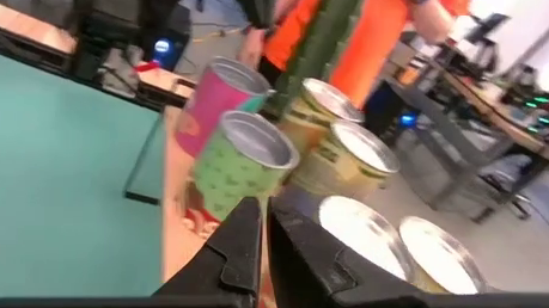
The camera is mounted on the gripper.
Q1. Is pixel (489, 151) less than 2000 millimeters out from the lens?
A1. No

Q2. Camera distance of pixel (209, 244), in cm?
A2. Roughly 7.6 centimeters

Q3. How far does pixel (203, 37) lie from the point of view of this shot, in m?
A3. Roughly 3.365 meters

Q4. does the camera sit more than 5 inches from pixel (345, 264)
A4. No

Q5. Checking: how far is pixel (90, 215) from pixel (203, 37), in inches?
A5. Roughly 124.4 inches

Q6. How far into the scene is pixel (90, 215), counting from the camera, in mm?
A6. Roughly 430 millimeters

